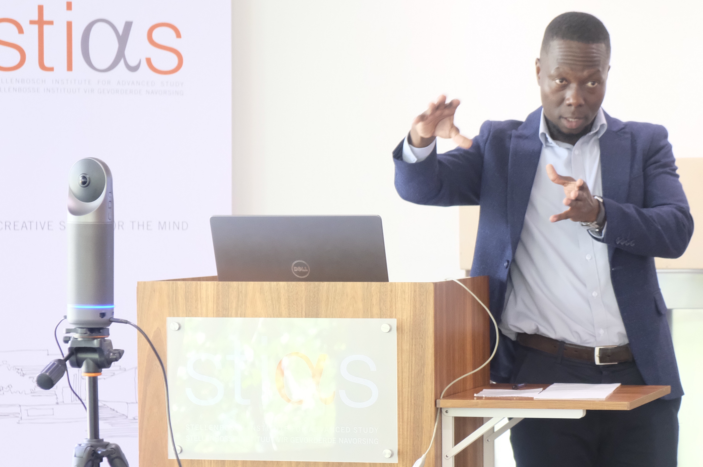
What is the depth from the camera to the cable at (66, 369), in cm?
258.0
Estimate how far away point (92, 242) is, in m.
2.520
